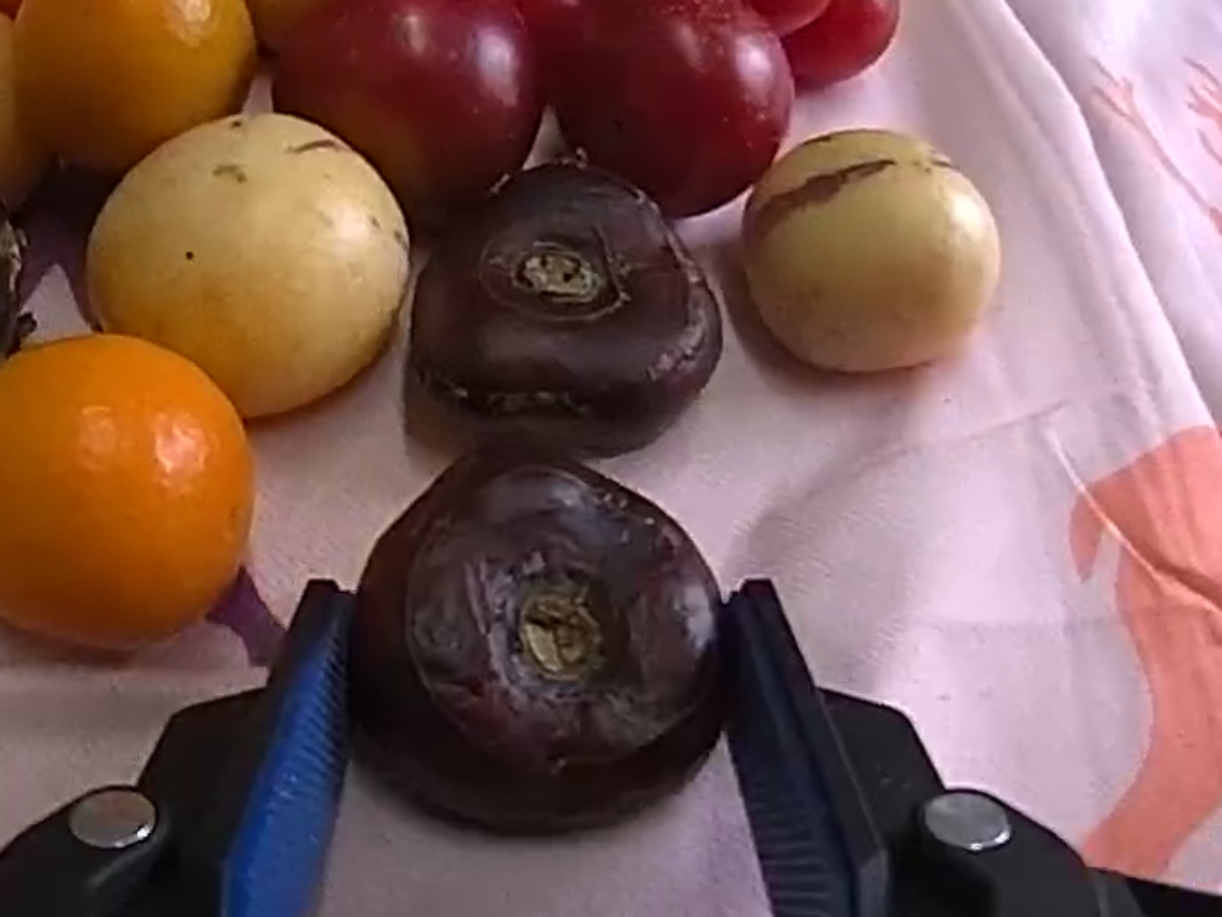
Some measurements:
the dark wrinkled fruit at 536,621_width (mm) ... 38
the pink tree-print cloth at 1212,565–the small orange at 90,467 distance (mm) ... 165
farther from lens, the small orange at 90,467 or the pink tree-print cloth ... pink tree-print cloth
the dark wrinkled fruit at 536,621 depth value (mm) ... 112
